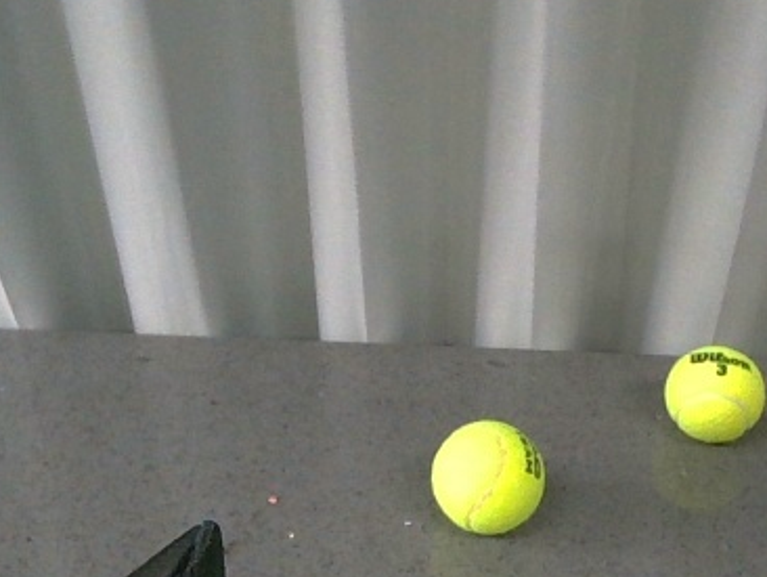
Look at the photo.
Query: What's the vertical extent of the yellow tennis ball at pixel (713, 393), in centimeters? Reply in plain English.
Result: As it sits, the yellow tennis ball at pixel (713, 393) is 6.3 centimetres tall.
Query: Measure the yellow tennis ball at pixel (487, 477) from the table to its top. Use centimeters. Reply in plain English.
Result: The yellow tennis ball at pixel (487, 477) rises 6.1 centimetres from the table.
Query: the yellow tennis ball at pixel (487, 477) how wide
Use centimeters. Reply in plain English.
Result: A gripper closing on the yellow tennis ball at pixel (487, 477) needs an opening of about 6.6 centimetres.
